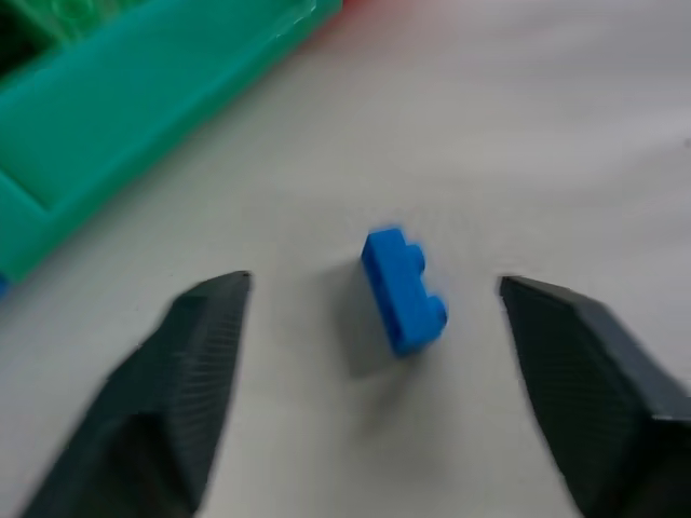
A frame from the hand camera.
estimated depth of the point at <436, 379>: 11.2 centimetres
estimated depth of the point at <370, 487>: 9.9 centimetres
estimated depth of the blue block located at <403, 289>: 11.3 centimetres
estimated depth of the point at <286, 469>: 9.8 centimetres
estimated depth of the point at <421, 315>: 11.0 centimetres
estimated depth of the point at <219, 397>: 7.6 centimetres
